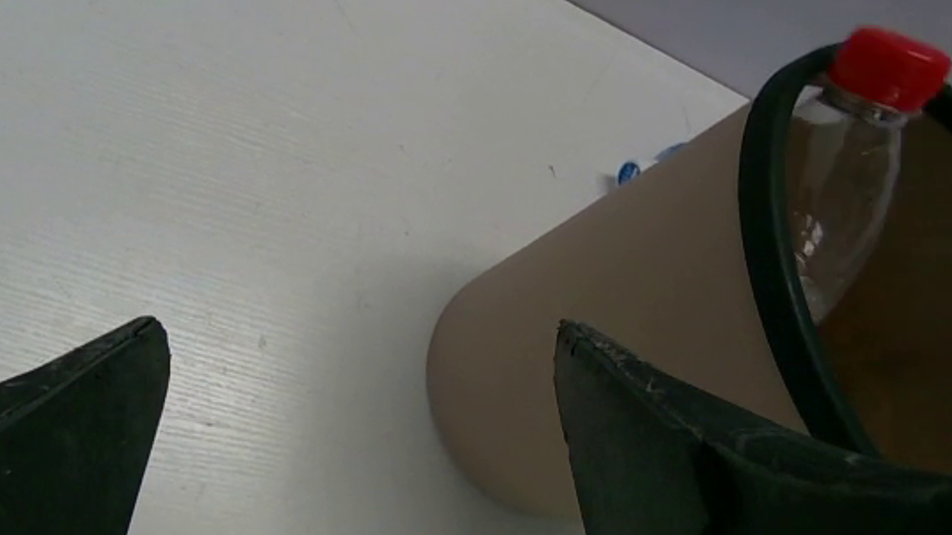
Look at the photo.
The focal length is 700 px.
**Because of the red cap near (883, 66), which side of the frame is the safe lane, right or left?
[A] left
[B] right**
[A] left

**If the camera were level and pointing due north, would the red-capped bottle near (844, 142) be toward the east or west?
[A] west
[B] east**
[B] east

